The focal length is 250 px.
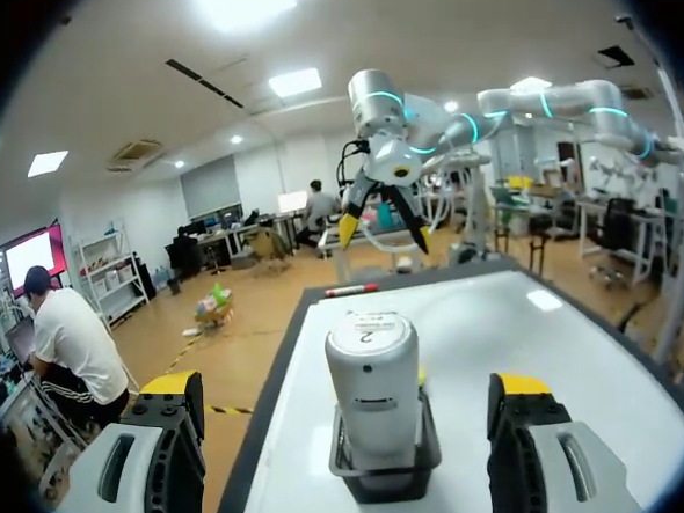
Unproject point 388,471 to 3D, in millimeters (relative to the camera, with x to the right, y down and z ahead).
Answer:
(31, 144, 115)

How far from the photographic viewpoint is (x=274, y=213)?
4947 millimetres

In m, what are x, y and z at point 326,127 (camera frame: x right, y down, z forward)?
(-0.325, -2.581, 4.437)

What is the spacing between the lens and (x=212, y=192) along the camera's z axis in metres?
4.776

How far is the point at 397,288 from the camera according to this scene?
629mm

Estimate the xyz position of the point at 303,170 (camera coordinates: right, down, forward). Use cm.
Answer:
(-77.5, -171.2, 464.8)

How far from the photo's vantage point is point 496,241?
89.30 inches

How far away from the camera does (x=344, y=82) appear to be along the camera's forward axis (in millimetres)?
2834

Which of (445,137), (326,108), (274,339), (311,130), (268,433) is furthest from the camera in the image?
(311,130)

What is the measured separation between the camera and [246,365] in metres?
1.603

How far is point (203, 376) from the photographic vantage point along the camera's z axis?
1486mm

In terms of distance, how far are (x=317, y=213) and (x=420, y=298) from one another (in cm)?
350.7

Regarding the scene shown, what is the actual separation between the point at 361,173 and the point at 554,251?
3587 millimetres

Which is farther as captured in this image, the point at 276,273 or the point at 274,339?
the point at 276,273

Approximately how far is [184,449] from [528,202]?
15.737ft

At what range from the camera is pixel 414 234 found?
40.9 centimetres

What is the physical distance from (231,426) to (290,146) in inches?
186.89

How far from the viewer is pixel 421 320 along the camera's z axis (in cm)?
46.5

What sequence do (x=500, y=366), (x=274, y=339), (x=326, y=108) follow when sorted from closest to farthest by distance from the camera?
(x=500, y=366), (x=274, y=339), (x=326, y=108)

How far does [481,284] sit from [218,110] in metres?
3.681

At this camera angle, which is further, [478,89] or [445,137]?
[478,89]

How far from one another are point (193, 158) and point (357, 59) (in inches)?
149.67

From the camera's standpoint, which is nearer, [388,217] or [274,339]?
[388,217]
